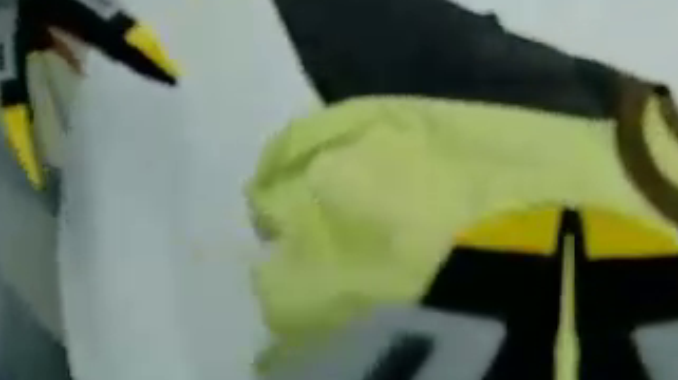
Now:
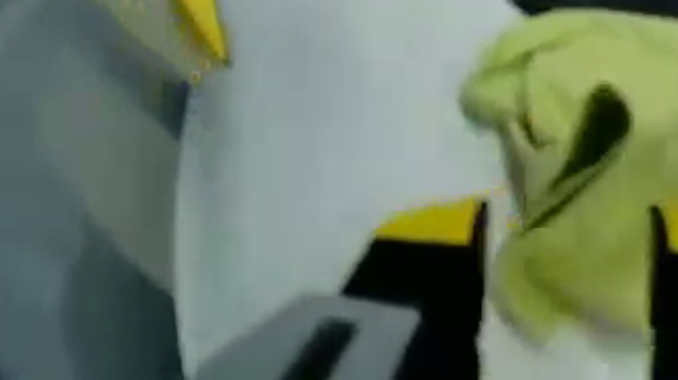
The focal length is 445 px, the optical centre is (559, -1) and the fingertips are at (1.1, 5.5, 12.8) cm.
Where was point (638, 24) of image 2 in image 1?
[432, 111]
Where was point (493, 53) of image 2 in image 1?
[275, 152]
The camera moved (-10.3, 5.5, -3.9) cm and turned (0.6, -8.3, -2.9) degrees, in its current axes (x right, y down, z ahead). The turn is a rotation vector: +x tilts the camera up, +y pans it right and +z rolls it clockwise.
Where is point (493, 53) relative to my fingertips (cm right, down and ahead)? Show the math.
In image 1: (275, 152)
Lens distortion: too large to triangulate
Depth by eye ~ 28.4 cm
Right of the camera = (x - centre x) * depth / focal length = (493 - 559) * 28.4 / 445 = -4.2 cm
Down from the camera = (y - centre y) * depth / focal length = (53 - (-1)) * 28.4 / 445 = 3.4 cm
From the fingertips = (right, down, depth) - fingertips = (-4.2, 3.4, 28.4) - (1.1, 5.5, 12.8) = (-5.3, -2.1, 15.6) cm
Would closing now pinch that exact spot? no
